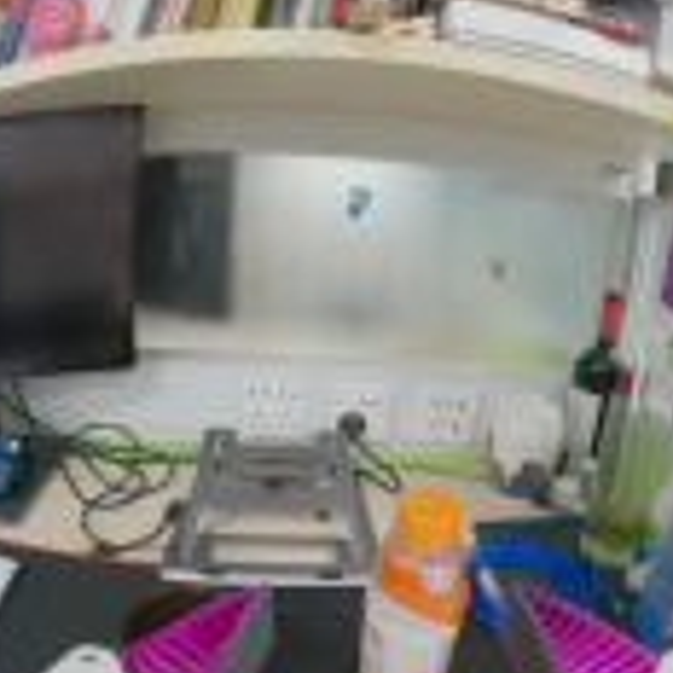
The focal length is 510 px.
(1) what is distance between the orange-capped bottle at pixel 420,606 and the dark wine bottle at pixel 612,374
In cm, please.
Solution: I'd say 45.4 centimetres.
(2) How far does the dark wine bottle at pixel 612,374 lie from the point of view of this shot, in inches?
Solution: Roughly 22.7 inches.
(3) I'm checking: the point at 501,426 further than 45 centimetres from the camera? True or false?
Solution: True.
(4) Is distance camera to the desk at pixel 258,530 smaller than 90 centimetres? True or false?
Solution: True.
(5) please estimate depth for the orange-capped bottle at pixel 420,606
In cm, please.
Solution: It's roughly 25.6 centimetres from the lens.
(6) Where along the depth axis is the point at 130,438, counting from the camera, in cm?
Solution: It's 65.4 centimetres away.
